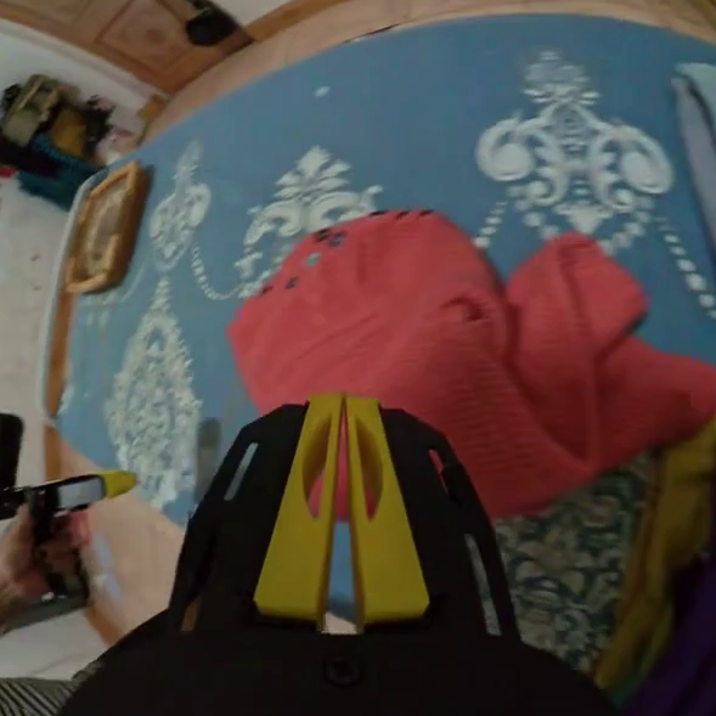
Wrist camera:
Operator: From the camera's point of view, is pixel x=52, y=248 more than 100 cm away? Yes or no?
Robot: Yes.
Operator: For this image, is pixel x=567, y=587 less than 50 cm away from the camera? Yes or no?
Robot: Yes.
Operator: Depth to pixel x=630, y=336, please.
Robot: ~26.9 cm.
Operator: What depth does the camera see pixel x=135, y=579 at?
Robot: ~152.7 cm.
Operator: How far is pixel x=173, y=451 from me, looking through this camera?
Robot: ~57.2 cm.
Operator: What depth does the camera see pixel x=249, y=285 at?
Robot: ~52.6 cm.
